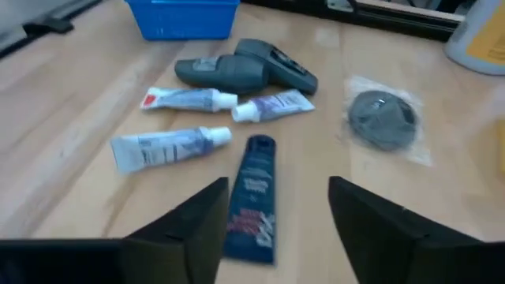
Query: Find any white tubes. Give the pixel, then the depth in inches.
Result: (170, 146), 9in
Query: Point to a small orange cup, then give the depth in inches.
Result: I don't see a small orange cup.
